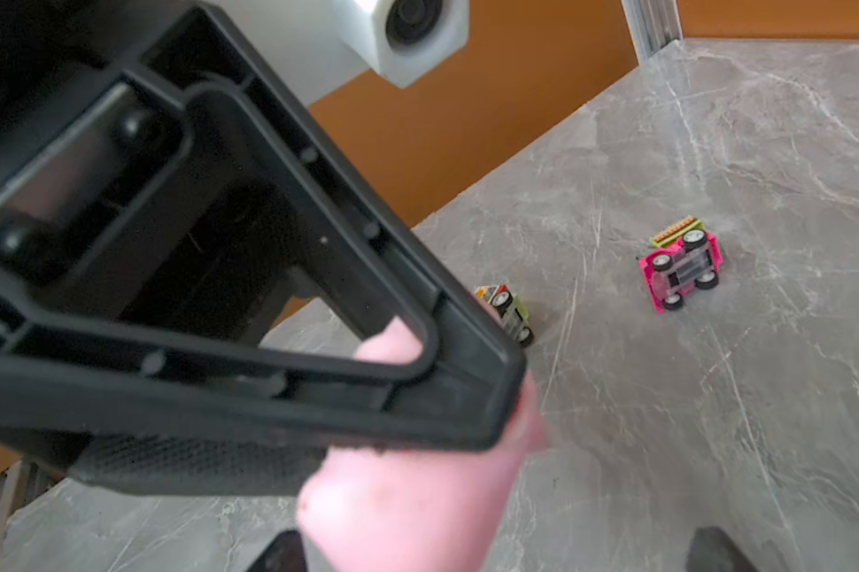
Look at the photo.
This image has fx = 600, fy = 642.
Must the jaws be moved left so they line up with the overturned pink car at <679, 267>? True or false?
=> false
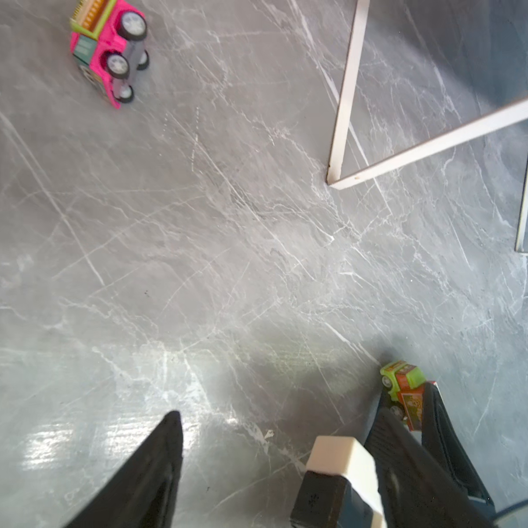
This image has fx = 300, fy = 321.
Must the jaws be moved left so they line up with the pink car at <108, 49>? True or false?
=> true
